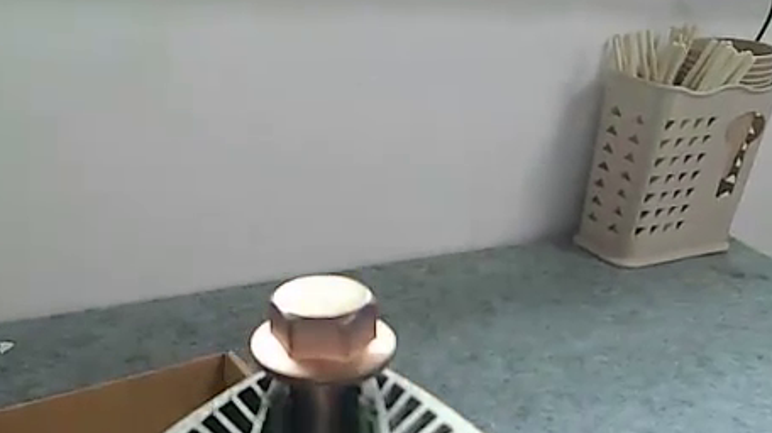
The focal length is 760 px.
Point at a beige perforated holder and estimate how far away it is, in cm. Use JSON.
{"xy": [676, 149], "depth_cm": 65.2}
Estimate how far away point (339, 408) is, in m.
0.122
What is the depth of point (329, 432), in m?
0.124
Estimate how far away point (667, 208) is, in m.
0.682
